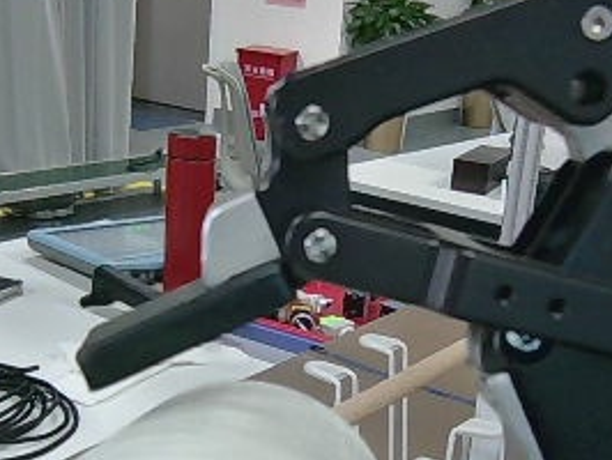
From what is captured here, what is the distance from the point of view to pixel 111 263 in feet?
4.75

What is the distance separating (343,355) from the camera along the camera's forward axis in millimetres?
1064

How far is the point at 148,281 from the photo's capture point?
1.44 m

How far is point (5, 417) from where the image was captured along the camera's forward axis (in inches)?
40.44

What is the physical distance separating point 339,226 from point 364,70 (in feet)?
0.08

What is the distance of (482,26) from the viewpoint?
0.555ft

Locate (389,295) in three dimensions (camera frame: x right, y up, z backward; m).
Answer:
(0.013, -0.010, -0.169)

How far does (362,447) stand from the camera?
0.20 metres

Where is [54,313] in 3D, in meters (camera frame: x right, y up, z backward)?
(-0.313, -0.105, -1.337)

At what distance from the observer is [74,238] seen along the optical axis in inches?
60.96

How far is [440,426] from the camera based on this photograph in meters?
0.92

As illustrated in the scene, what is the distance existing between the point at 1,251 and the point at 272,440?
145.4cm

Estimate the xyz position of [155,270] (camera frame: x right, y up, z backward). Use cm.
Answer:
(-20.3, -5.5, -144.7)

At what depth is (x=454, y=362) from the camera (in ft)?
2.05
